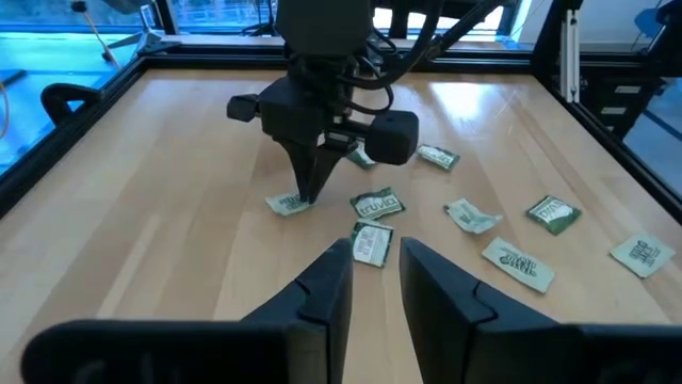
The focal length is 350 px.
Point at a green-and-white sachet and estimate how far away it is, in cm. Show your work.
Location: (474, 222)
Edge pixels: (446, 206), (490, 226)
Size in the image = √((490 - 446)² + (226 - 206)²) = 48 px
Real size ≈ 5.0 cm
Distance from the camera = focal length · real size / size in the image = 350 · 5.0 / 48 = 36.5 cm
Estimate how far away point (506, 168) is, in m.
0.43
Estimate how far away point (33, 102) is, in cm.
223.4
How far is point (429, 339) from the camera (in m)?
0.08
